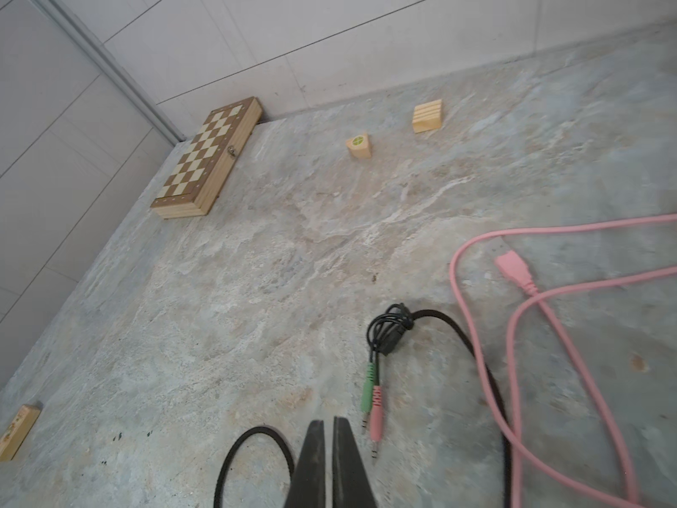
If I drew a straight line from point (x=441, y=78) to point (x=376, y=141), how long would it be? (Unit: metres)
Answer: 0.122
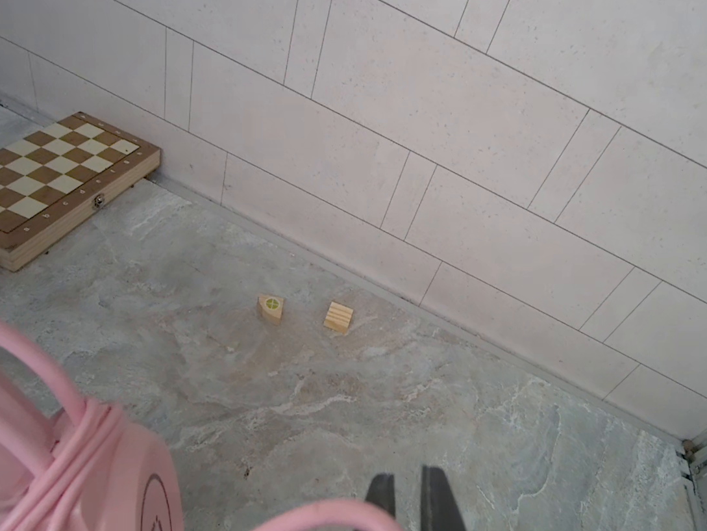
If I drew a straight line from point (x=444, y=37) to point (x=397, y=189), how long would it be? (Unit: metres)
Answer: 0.186
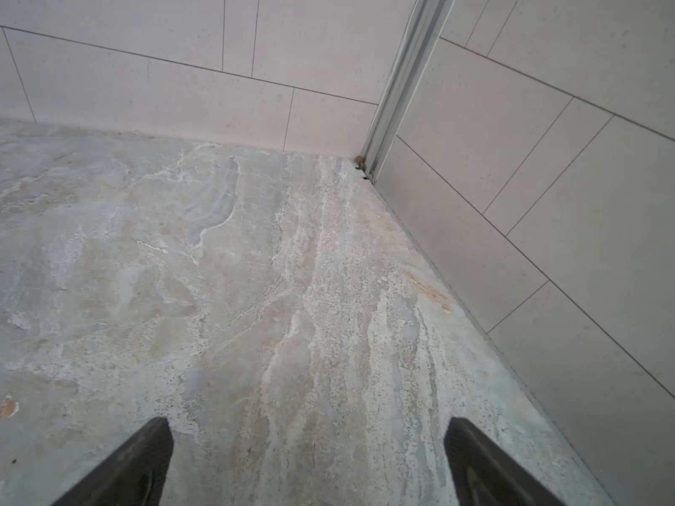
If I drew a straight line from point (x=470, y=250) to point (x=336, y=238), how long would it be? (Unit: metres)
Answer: 0.177
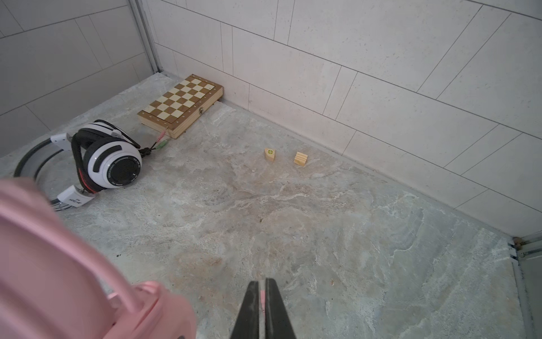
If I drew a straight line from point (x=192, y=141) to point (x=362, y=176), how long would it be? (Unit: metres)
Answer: 0.469
